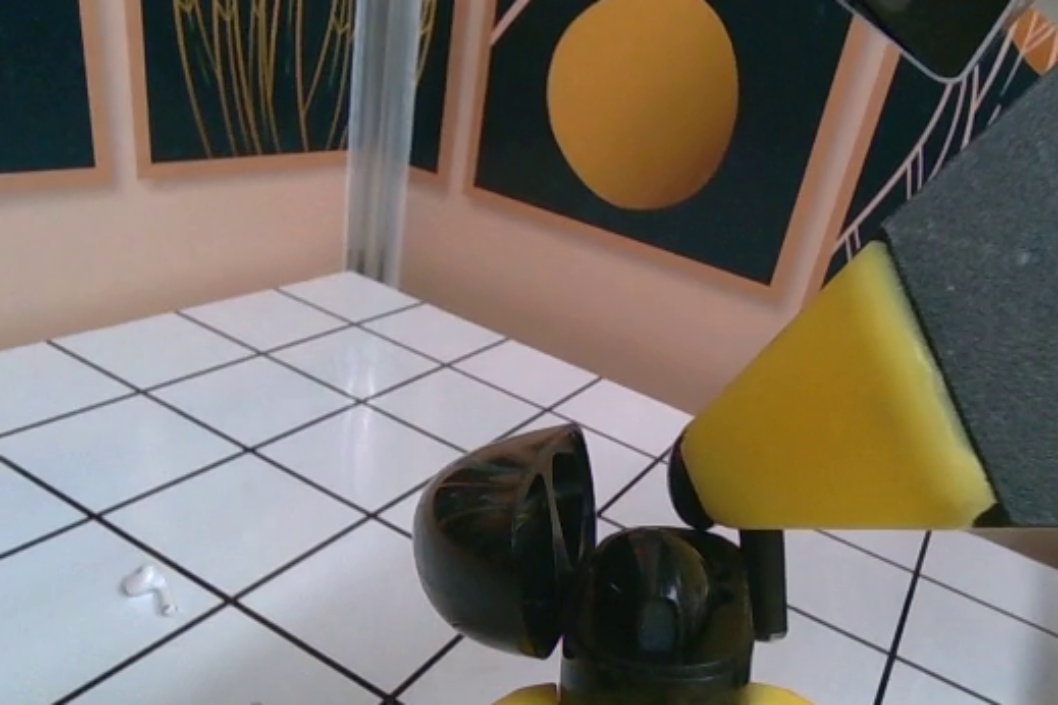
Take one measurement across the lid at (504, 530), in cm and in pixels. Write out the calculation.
Real size ≈ 2.4 cm
Edges: (495, 443), (518, 653)
Apparent size = sqrt((518 - 495)^2 + (653 - 443)^2) = 211 px
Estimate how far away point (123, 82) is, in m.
0.561
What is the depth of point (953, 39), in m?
0.135
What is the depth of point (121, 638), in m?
0.358
